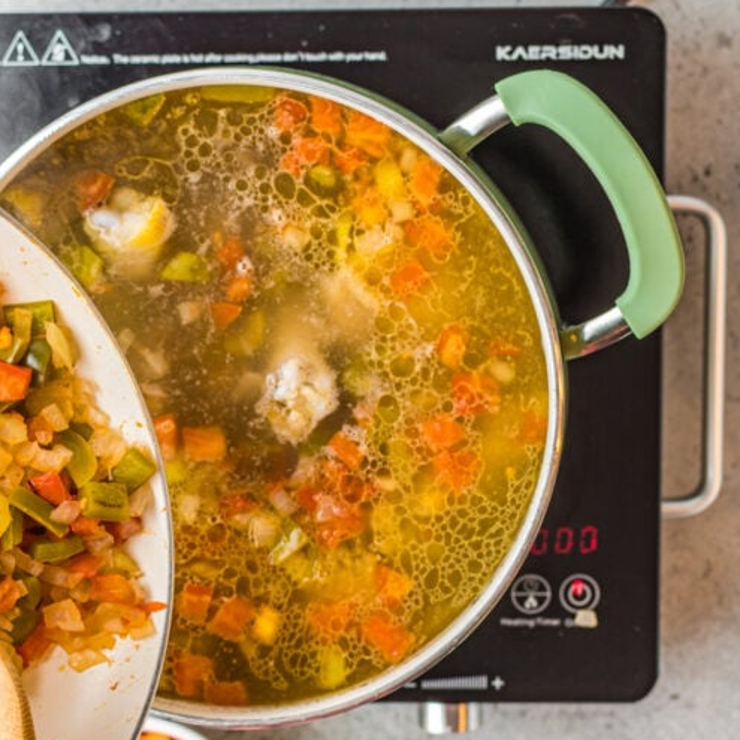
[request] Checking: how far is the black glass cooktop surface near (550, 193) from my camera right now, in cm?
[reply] 77.9
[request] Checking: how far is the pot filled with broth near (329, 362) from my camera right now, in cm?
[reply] 75.5
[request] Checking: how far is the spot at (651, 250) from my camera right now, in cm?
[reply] 70.8
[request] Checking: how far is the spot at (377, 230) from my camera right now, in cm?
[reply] 75.1
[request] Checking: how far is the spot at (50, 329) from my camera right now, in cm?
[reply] 67.1
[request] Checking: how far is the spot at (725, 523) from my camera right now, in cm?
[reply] 87.2
